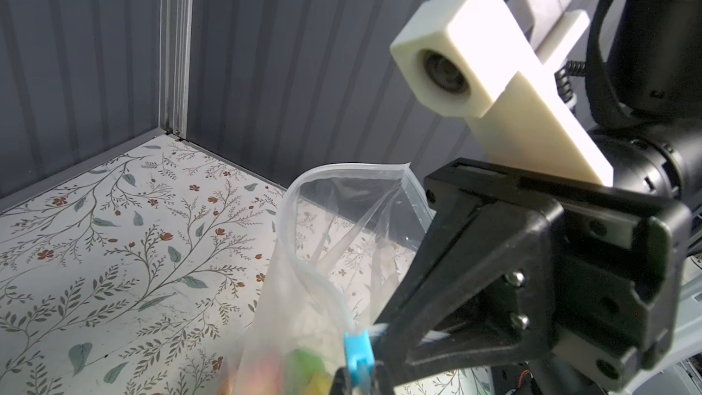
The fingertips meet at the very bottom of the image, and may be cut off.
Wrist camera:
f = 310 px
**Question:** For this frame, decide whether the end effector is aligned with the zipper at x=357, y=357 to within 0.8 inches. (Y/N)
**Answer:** Y.

